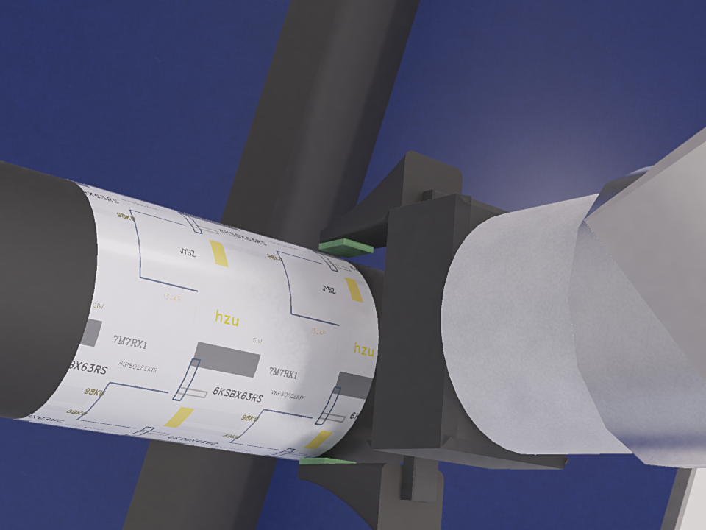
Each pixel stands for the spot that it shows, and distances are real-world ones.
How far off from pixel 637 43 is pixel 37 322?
1.367m

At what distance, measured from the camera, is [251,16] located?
1.582m

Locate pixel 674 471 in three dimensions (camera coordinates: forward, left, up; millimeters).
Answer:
(1540, -415, -267)

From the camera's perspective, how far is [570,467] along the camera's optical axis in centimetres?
154.0

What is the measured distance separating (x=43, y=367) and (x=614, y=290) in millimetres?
162

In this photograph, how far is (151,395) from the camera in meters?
0.364

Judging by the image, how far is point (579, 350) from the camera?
0.297m

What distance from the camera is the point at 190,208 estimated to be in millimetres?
1563

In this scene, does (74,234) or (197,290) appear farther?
(197,290)

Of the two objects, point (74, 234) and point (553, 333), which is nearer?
point (553, 333)

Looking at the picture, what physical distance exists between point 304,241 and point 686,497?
0.284m

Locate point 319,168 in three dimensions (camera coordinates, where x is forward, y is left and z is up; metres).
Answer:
(0.699, 0.020, 0.057)

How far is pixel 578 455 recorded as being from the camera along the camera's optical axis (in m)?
1.541

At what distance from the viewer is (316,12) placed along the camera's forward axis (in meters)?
0.513

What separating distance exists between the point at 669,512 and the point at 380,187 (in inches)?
12.43

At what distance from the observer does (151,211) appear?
1.233 ft

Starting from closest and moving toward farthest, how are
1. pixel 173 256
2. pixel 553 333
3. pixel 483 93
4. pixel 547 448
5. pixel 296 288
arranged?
pixel 553 333, pixel 547 448, pixel 173 256, pixel 296 288, pixel 483 93
